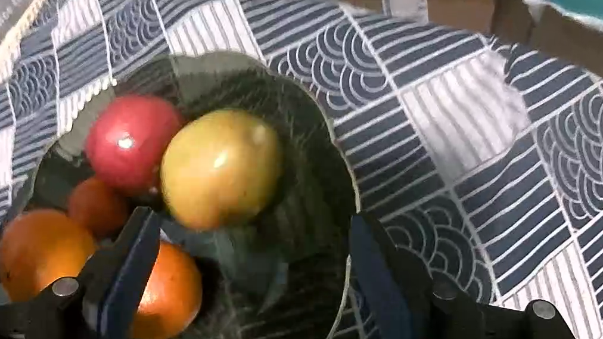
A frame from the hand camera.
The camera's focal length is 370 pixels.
Which image direction, right or left, takes a centred tool toward the red apple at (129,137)?

left

If the robot clears objects from left to right in the image, which does it pick first, the small yellow fruit at (221,167) or the red apple?

the red apple

If a scanner swept across the photo starting from its right edge, which would it reach first, the orange at (43,245) or the small yellow fruit at (221,167)?

the small yellow fruit

